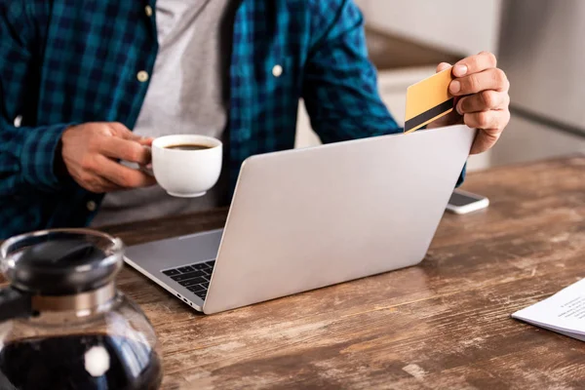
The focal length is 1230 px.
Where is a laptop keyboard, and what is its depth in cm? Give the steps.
Location: (193, 277)
Endpoints: (161, 271), (211, 278)
Size in pixels = sqrt((211 - 161)^2 + (278 - 271)^2) = 50 px
True size ≈ 5.7 cm
Distance from the camera = focal length * true size / size in pixels = 1230 * 5.7 / 50 = 140.2 cm
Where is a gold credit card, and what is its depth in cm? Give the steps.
Location: (428, 100)
Endpoints: (405, 132), (451, 67)
Size in pixels = sqrt((451 - 405)^2 + (132 - 67)^2) = 80 px
True size ≈ 8.9 cm
Distance from the camera = focal length * true size / size in pixels = 1230 * 8.9 / 80 = 136.8 cm
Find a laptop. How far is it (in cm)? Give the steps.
Location: (316, 219)
Endpoints: (155, 281), (465, 161)
Size in pixels = sqrt((465 - 155)^2 + (281 - 161)^2) = 332 px
True size ≈ 36.2 cm
Distance from the camera = focal length * true size / size in pixels = 1230 * 36.2 / 332 = 134.1 cm
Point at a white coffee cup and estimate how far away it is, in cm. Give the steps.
Location: (186, 165)
Endpoints: (152, 164), (220, 165)
Size in pixels = sqrt((220 - 152)^2 + (165 - 164)^2) = 68 px
True size ≈ 8.0 cm
Distance from the camera = focal length * true size / size in pixels = 1230 * 8.0 / 68 = 144.7 cm
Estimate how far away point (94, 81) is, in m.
1.789
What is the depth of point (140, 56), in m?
1.772
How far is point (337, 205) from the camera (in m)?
1.325
